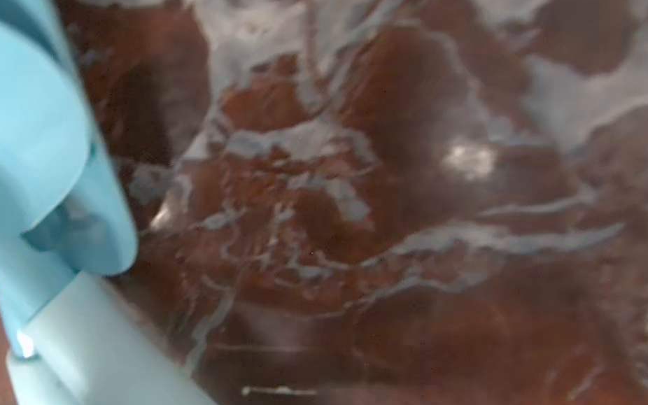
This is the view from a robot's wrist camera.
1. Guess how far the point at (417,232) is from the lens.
10 centimeters
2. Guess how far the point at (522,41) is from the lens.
8 centimeters
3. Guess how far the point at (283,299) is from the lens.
11 centimeters
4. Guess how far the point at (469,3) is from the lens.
8 centimeters
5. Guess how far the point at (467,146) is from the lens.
9 centimeters
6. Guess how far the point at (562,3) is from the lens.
8 centimeters
